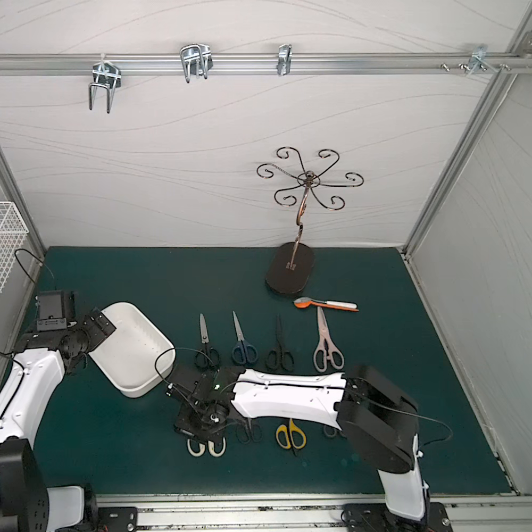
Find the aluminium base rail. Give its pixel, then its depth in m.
(171, 530), 0.767 m
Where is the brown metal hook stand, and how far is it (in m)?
(284, 275), 1.170 m
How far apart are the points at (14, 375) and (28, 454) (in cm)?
14.7
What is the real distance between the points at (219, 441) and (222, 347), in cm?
28.0
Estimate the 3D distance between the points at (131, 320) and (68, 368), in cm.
41.3
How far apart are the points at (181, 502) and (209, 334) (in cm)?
39.8
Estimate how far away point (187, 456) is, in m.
0.831
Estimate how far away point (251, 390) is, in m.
0.596
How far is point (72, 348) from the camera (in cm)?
63.6
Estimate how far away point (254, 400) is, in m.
0.590
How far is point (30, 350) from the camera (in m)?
0.589
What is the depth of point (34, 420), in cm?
50.3
